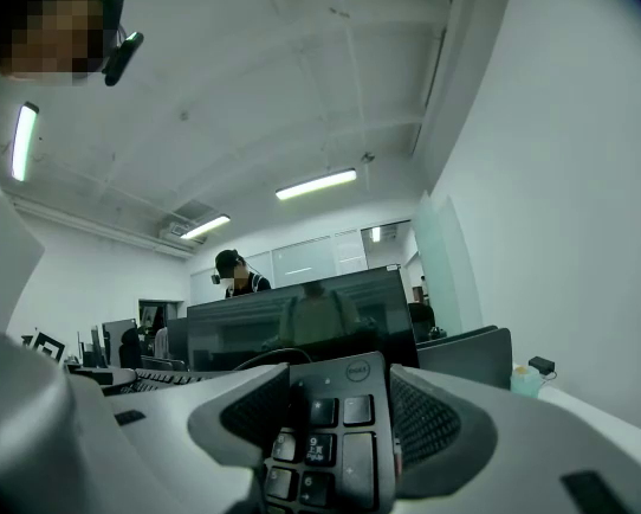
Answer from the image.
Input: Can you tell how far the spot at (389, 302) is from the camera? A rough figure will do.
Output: 0.3 m
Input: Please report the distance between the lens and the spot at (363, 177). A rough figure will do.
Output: 3.1 m
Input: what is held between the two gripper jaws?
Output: the end of a black keyboard
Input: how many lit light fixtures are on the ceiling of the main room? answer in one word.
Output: three
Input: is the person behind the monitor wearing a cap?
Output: yes, a dark cap
